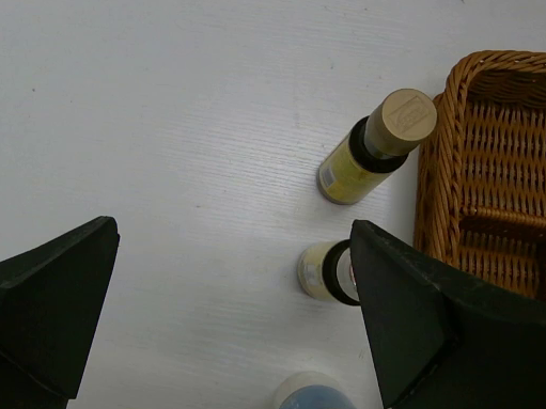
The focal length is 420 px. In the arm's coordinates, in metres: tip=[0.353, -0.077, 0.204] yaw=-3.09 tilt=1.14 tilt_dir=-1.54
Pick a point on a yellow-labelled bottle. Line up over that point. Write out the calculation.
Yellow-labelled bottle: at (376, 147)
Spot straight below the gripper: (233, 262)
Gap right in the image ≈ 0.077 m
Gap up in the image ≈ 0.053 m
Image right, in the arm's axes = (cos(yaw), sin(yaw)) = (cos(-3.09), sin(-3.09)) = (-0.999, -0.052)
Image up, in the arm's axes = (-sin(yaw), cos(yaw)) = (0.052, -0.999)
Move = gap right × image right + gap up × image up = 0.077 × (-0.999, -0.052) + 0.053 × (0.052, -0.999) = (-0.074, -0.057) m
Goal = tip + move = (0.353, -0.077) + (-0.074, -0.057) = (0.279, -0.134) m
Distance to move = √((-0.074)² + (-0.057)²) = 0.093 m
Already lined up (within 0.02 m)? 0.093 ≥ 0.02, so no
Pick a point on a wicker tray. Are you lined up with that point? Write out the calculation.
Wicker tray: at (535, 238)
Spot straight below the gripper: (233, 262)
Gap right in the image ≈ 0.228 m
Gap up in the image ≈ 0.016 m
Image right, in the arm's axes = (cos(yaw), sin(yaw)) = (cos(-3.09), sin(-3.09)) = (-0.999, -0.052)
Image up, in the arm's axes = (-sin(yaw), cos(yaw)) = (0.052, -0.999)
Move = gap right × image right + gap up × image up = 0.228 × (-0.999, -0.052) + 0.016 × (0.052, -0.999) = (-0.227, -0.028) m
Goal = tip + move = (0.353, -0.077) + (-0.227, -0.028) = (0.126, -0.105) m
Distance to move = √((-0.227)² + (-0.028)²) = 0.229 m
Lined up (within 0.02 m)? 0.229 ≥ 0.02, so no
